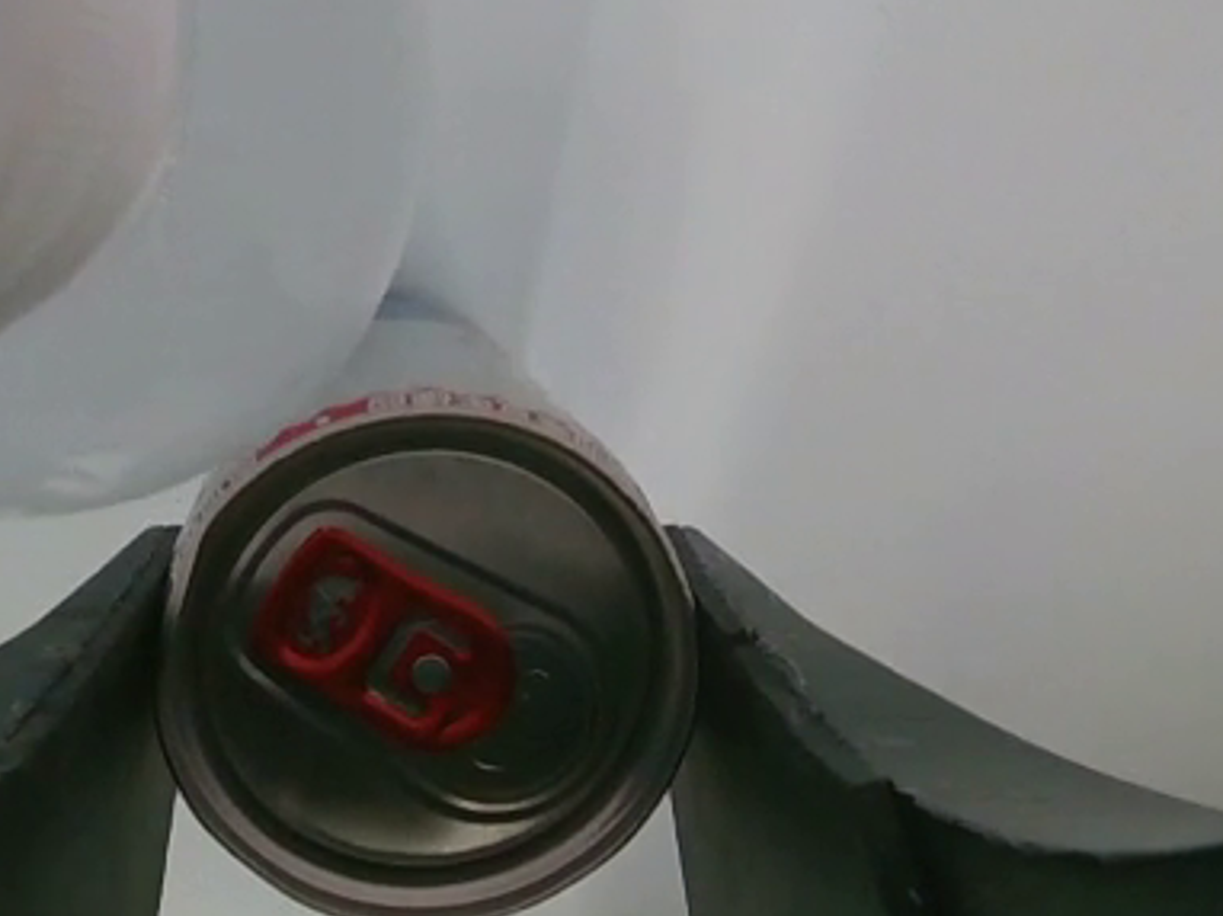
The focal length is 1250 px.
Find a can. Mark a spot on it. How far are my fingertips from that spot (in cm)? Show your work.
Where the fingertips would meet: at (427, 556), depth ≈ 14.9 cm
Can: at (427, 654), depth ≈ 11.8 cm
Ahead = object depth - fingertip depth = 11.8 - 14.9 = -3.1 cm
Right of the fingertips ≈ 0.0 cm
Down from the fingertips ≈ 0.6 cm
Straight-line distance = √(ahead² + right² + down²) = √((-3.1)² + 0.0² + 0.6²) = 3.2 cm
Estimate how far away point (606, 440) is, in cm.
25.7
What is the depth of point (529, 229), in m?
0.248
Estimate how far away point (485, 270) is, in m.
0.248
